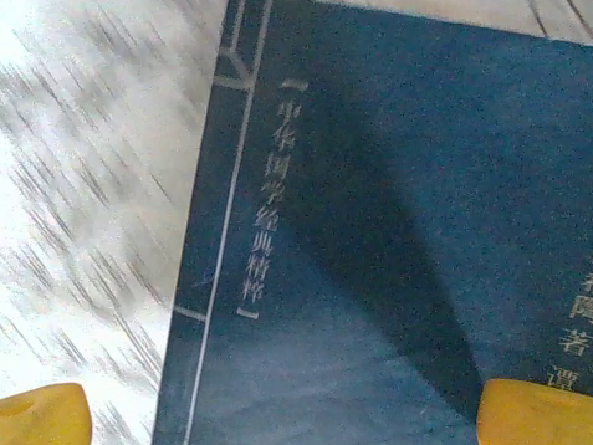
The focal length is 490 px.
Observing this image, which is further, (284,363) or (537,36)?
(284,363)

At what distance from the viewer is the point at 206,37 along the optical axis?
10.2 cm

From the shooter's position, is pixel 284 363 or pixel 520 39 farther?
pixel 284 363

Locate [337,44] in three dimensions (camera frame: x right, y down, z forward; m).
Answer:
(0.008, -0.035, 0.096)

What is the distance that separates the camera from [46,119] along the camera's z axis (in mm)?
114

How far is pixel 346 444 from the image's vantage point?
11.2cm

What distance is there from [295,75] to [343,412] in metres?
0.075

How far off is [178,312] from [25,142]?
56 mm

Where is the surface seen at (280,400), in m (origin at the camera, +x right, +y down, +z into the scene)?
(-0.004, 0.042, 0.114)

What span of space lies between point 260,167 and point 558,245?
0.061 m

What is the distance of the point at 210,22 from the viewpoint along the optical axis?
0.332 ft

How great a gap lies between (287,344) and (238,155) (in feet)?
0.144

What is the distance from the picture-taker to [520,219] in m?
0.095

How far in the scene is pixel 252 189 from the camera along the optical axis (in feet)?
0.347

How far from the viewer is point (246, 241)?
0.355 ft

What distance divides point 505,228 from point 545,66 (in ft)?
0.100

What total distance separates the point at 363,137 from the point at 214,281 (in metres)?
0.047

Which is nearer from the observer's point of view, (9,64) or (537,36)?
(537,36)

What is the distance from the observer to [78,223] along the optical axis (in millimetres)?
117

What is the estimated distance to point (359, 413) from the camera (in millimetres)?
110

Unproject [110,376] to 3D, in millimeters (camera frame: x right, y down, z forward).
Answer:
(-48, 40, 123)
